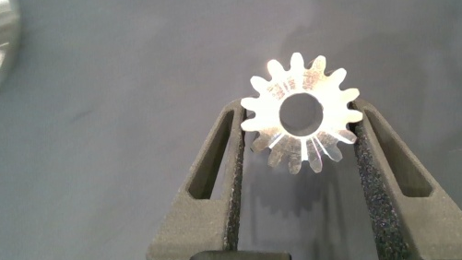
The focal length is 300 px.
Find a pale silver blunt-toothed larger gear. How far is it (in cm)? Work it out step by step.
Pixel: (298, 80)
Edges: (271, 61), (325, 154)
Size in the image = sqrt((325 - 271)^2 + (154 - 61)^2) = 108 px
Actual size: about 3.7 cm
Depth = focal length * actual size / size in the image = 300 * 3.7 / 108 = 10.3 cm
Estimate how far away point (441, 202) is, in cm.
7.4
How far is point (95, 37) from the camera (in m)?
0.195
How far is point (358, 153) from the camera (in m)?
0.106
